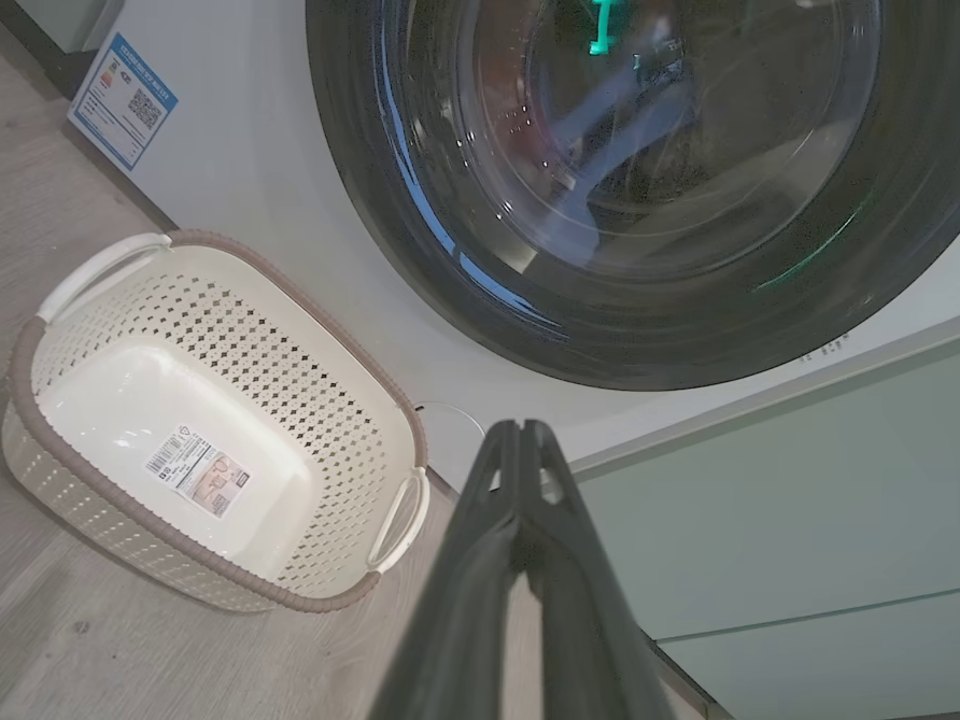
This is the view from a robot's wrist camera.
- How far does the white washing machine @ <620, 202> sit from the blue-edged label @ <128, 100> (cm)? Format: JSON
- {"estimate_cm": 45.6}
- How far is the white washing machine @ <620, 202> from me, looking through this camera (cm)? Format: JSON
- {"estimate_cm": 45.5}
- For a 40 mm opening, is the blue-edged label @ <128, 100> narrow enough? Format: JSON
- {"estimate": false}
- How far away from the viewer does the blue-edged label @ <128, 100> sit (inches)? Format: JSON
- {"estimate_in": 18.4}
